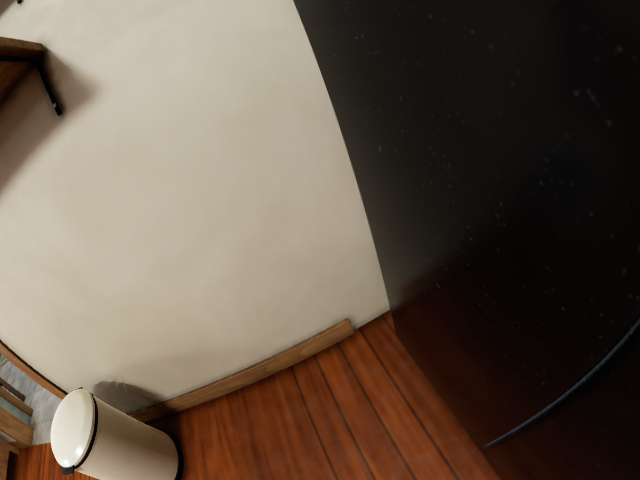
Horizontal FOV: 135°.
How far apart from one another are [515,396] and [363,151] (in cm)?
35.7

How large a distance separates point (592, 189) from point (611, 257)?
38 millimetres

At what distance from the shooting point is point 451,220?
0.738 ft

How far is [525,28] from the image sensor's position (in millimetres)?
71

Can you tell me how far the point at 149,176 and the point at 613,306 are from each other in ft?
1.91

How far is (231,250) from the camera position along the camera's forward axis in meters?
0.53

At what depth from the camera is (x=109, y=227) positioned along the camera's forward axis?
16.15 inches

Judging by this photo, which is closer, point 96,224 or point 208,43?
point 208,43

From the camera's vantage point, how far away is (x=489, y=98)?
12.0 cm

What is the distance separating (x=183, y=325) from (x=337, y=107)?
22.94 inches

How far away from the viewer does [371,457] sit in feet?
1.65

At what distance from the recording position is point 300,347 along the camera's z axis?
752 millimetres

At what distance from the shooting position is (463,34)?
10.7cm

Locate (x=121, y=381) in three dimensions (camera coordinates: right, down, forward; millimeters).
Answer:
(-616, 439, 599)

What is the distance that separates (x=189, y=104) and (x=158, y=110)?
0.179ft

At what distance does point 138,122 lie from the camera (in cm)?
35.0

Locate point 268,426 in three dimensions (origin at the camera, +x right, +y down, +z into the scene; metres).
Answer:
(-0.148, 0.537, 0.642)

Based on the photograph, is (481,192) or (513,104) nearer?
(513,104)

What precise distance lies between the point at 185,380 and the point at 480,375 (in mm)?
783

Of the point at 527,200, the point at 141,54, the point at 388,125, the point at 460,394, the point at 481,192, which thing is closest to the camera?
the point at 527,200

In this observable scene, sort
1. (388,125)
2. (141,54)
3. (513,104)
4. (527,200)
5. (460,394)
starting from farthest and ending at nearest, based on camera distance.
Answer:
1. (460,394)
2. (141,54)
3. (388,125)
4. (527,200)
5. (513,104)

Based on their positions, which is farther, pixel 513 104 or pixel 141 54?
pixel 141 54

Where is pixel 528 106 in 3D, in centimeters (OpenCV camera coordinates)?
(10.7, -6.9, 9.8)
